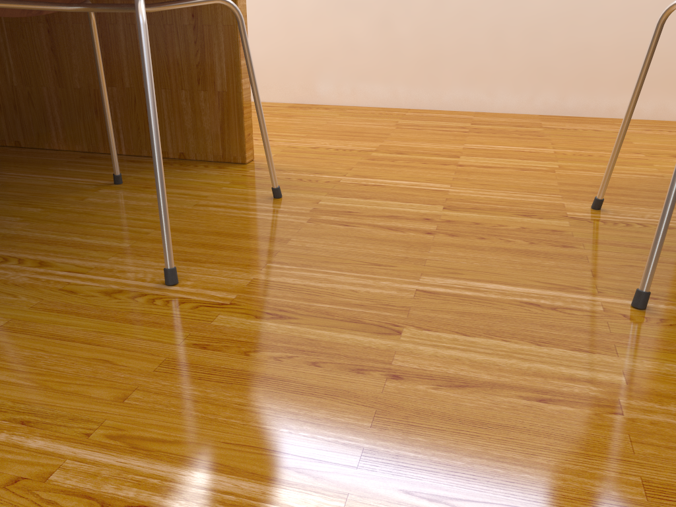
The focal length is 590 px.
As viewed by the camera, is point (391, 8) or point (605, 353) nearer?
point (605, 353)

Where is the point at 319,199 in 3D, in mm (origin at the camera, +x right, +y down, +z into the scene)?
(-37, -107, 1155)

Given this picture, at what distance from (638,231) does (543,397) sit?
56 centimetres

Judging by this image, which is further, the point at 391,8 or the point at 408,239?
the point at 391,8

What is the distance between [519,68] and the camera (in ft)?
6.71

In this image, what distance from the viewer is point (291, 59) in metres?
2.24

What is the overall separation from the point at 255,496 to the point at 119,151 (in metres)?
1.23

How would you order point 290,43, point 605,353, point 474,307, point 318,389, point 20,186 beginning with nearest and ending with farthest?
1. point 318,389
2. point 605,353
3. point 474,307
4. point 20,186
5. point 290,43

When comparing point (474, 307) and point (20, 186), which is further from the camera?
point (20, 186)

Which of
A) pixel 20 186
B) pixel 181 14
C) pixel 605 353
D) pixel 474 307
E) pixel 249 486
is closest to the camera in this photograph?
pixel 249 486

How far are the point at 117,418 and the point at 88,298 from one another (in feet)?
0.88

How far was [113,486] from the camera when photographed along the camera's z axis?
18.2 inches

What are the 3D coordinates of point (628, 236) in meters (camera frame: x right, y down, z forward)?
(0.48, -0.03, 0.97)

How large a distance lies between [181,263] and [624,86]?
1.74 metres

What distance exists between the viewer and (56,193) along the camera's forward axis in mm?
1179

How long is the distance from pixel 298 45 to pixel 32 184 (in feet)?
4.16

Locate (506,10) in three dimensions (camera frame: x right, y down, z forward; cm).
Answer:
(57, -82, 199)

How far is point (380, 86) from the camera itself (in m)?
2.19

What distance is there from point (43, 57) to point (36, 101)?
0.12m

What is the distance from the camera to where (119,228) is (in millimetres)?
998

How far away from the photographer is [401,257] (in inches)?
34.9

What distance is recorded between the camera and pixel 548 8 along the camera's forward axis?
1.95 m

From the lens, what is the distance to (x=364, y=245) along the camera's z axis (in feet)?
3.05
